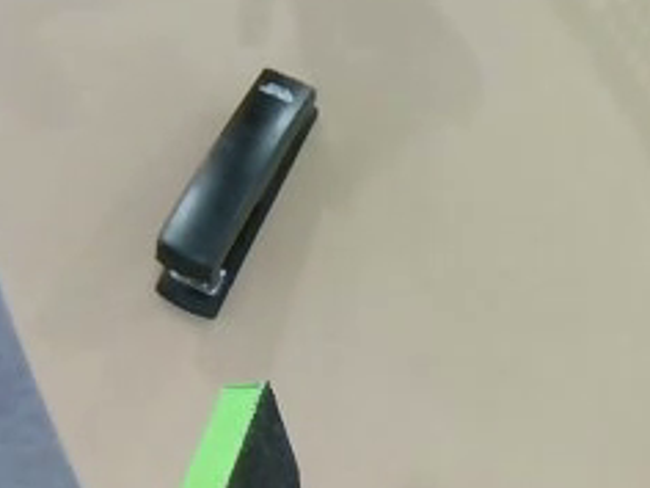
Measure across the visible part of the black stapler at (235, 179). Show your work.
Real span ≈ 11.9 cm
Edges: (174, 301), (288, 77)
Span in the image = √((288 − 174)² + (301 − 77)²) = 251 px
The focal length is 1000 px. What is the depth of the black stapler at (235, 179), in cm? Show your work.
Depth = focal length × real span ÷ span in the image = 1000 × 11.9 ÷ 251 = 47.4 cm
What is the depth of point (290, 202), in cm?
49.2
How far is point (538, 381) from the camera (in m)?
0.475
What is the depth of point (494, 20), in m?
0.551
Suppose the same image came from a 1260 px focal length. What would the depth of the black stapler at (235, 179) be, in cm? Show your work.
Depth = focal length × real span ÷ span in the image = 1260 × 11.9 ÷ 251 = 59.7 cm
